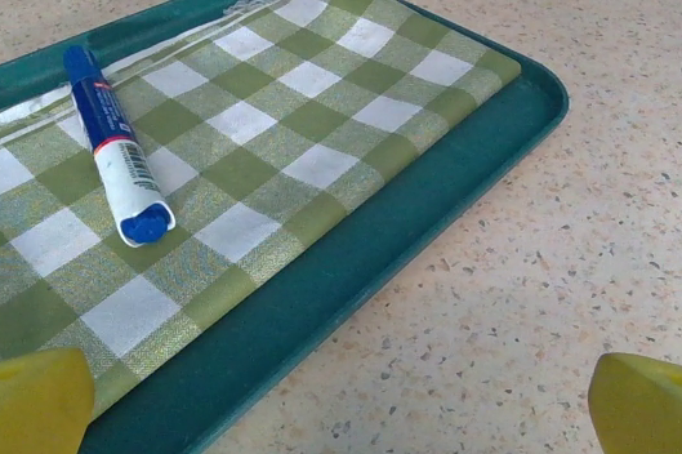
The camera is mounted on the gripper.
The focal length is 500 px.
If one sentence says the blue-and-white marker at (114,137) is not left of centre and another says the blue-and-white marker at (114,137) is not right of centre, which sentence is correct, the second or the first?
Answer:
the second
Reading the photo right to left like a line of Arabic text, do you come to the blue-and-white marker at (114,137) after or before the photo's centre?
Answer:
after
